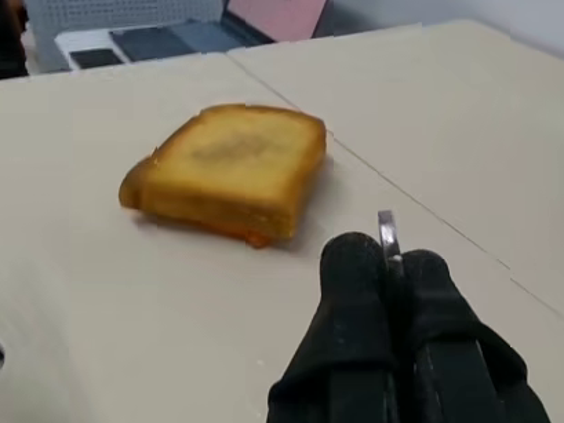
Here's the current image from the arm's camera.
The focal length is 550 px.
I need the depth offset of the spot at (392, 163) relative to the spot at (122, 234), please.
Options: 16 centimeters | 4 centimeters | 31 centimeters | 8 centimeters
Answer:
8 centimeters
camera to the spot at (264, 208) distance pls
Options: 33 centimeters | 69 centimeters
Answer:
33 centimeters
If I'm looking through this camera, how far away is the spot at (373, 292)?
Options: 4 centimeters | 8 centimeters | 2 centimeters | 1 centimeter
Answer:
8 centimeters
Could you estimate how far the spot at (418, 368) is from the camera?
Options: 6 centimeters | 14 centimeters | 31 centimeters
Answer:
6 centimeters
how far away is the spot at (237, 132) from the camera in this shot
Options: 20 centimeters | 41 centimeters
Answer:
41 centimeters
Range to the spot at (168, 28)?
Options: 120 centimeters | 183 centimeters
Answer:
120 centimeters
